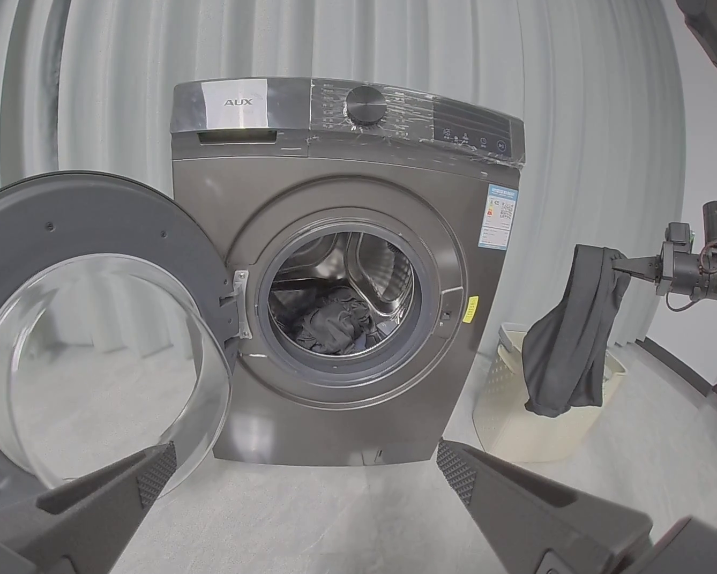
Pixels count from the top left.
Operator: Give me the range from the camera to the drum near (321, 308).
A) 1.125 m
B) 3.178 m
C) 1.891 m
D) 0.669 m
Robot: D)
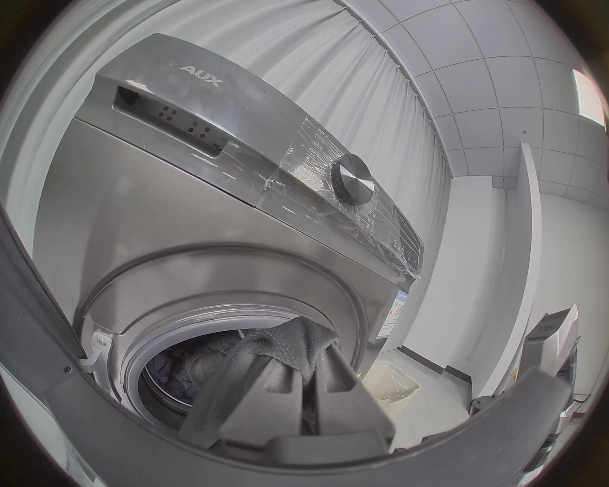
Operator: Give me the range from the camera to point (442, 288).
A) 0.833 m
B) 1.771 m
Robot: B)
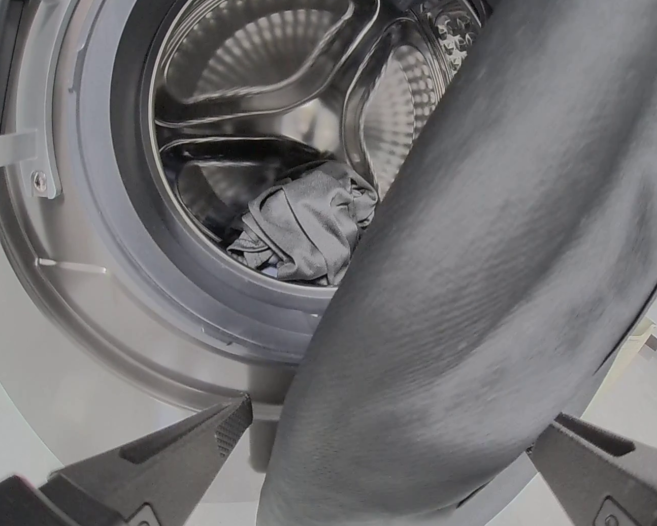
Operator: Give me the range from the camera to point (228, 137).
A) 0.178 m
B) 0.357 m
Robot: B)
